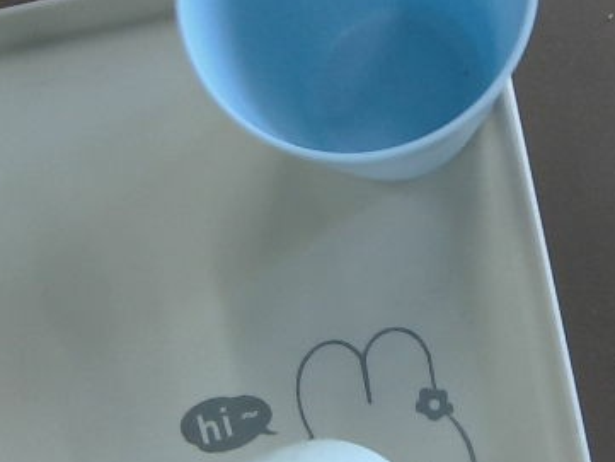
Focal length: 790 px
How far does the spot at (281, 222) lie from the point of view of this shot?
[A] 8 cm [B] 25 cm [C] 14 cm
[B] 25 cm
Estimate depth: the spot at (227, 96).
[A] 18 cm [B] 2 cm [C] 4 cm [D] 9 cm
[A] 18 cm
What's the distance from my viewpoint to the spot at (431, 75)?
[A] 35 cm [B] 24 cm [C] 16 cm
[B] 24 cm
